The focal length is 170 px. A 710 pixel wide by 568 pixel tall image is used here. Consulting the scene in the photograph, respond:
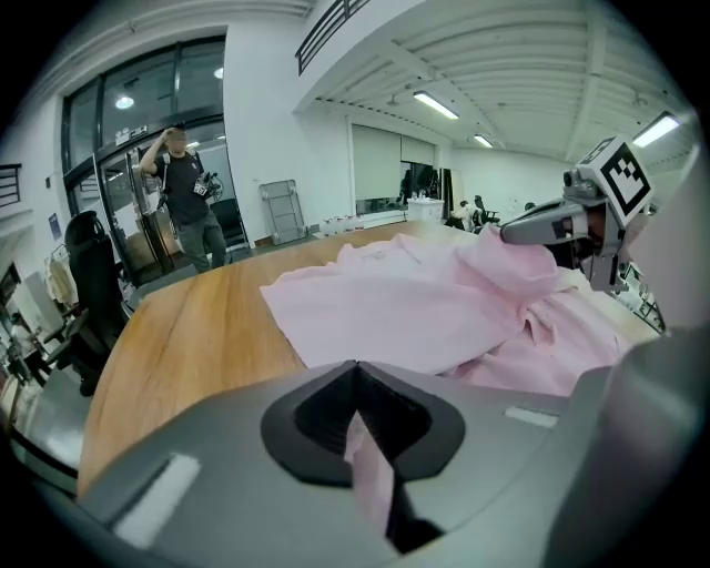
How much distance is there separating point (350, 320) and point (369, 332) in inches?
1.13

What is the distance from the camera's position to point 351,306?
0.211 m

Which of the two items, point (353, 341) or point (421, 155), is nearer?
point (353, 341)

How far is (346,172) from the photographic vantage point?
3.223 m

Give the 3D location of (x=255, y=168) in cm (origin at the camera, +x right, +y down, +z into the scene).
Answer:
(-164.7, -191.6, 228.8)

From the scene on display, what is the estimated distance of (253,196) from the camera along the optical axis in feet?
8.127

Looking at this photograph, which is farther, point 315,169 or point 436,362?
point 315,169

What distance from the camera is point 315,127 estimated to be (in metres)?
2.449

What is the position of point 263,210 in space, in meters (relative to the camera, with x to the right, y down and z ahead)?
(-1.595, -1.262, 2.656)

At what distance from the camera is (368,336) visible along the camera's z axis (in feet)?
0.573

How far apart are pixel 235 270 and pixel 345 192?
11.831 ft

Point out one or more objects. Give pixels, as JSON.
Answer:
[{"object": "person", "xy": [183, 195]}]

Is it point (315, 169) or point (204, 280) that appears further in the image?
point (315, 169)

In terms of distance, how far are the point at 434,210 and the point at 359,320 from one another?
4.565 metres

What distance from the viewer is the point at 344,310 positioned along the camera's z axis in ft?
0.678

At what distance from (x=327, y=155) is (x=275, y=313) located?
3675 mm

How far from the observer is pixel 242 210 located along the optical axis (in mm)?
2474

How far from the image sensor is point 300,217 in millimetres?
2986
